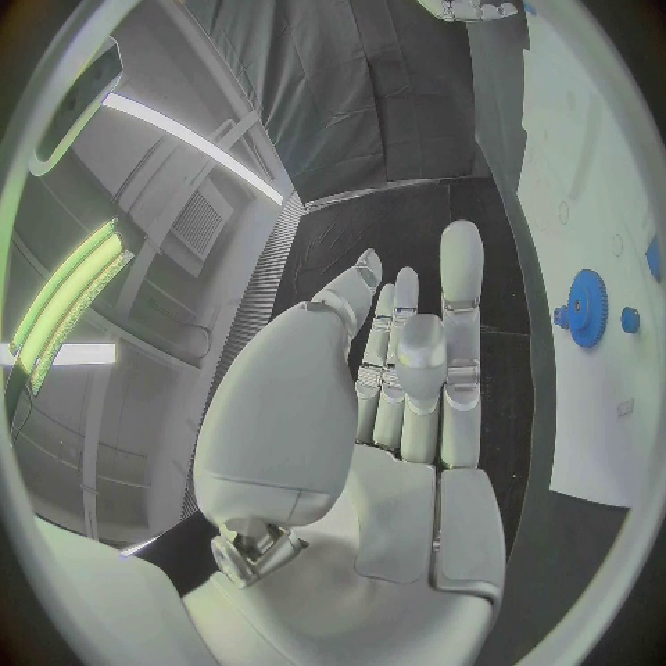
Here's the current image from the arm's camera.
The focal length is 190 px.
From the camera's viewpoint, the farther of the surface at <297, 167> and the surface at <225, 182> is the surface at <225, 182>.
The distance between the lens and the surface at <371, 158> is 98 cm.
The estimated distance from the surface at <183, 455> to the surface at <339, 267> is 174 cm.
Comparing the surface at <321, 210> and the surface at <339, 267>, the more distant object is the surface at <321, 210>.
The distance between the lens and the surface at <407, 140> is 86 cm.
